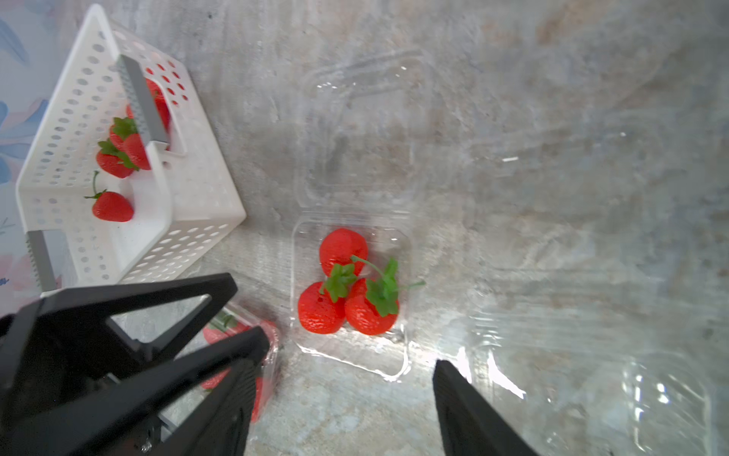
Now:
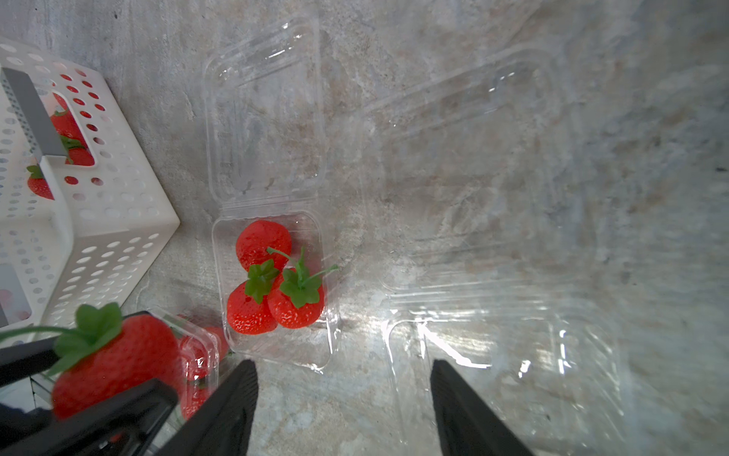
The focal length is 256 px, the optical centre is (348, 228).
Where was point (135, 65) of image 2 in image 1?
[223, 63]
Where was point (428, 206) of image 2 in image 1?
[513, 240]
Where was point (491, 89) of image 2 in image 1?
[595, 144]
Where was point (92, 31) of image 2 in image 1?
[181, 25]
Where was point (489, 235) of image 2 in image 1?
[573, 275]
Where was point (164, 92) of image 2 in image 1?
[250, 93]
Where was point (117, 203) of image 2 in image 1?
[201, 191]
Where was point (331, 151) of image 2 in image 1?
[420, 175]
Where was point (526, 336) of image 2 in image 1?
[598, 375]
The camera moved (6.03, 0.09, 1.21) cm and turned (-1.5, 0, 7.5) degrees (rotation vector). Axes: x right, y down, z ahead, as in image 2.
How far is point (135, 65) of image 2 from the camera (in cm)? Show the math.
In image 1: (223, 63)
Lens distortion: small, but non-square pixels can throw off triangulation
Depth by eye ~ 25.8 cm
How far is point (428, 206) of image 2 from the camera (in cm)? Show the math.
In image 1: (513, 240)
Lens distortion: small
With the camera's turn undone = (513, 240) rotated by (1.5, 0, -7.5) degrees = (513, 212)
Parallax in x = 513 - 428 = 85 px
Pixels from centre = 513 - 348 = 165 px
Depth = (focal length * move right - pixels from centre * move ahead) / parallax = (256 * 6.03 - 165 * 1.21) / 85 = (1543.68 - 199.65) / 85 = 1344.03 / 85 = 15.8 cm
